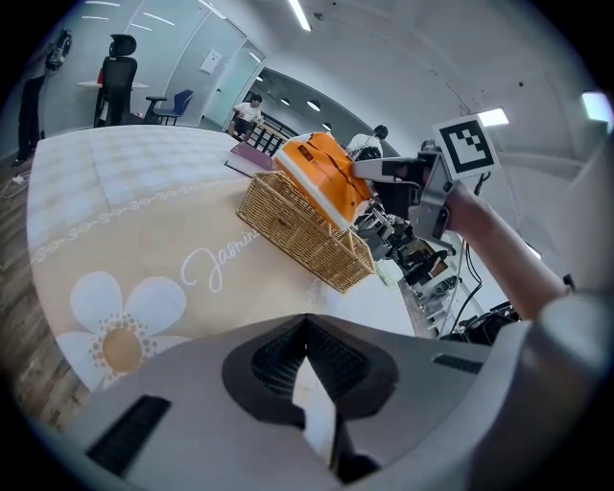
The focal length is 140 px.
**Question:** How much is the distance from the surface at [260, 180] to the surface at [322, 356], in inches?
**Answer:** approx. 10.0 inches

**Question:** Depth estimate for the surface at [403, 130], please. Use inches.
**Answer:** approx. 93.8 inches

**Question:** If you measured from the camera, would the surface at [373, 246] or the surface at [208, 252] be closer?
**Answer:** the surface at [208, 252]

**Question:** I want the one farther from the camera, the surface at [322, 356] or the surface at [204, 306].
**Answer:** the surface at [204, 306]

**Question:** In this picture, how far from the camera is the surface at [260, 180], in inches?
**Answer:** approx. 9.0 inches

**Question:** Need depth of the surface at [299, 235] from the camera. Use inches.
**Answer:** approx. 10.5 inches

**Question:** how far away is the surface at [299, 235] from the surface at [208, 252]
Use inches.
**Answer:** approx. 6.1 inches

